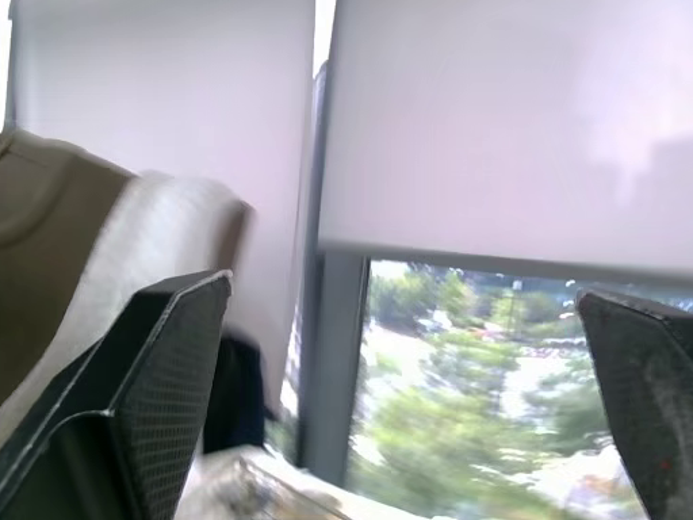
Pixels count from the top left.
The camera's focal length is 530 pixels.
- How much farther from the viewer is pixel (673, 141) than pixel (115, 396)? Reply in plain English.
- I'd say 0.743 meters.
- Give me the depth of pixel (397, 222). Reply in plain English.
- Approximately 1.058 meters.
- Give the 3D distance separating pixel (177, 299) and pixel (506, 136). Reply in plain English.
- Looks like 0.944 meters.
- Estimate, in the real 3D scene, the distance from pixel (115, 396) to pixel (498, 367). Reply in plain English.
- The distance is about 1.060 meters.
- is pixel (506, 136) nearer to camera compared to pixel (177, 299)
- No.
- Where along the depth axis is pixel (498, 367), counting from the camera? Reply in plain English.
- Roughly 1.049 meters.
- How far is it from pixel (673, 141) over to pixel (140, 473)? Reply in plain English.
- Straight line: 0.942 meters.
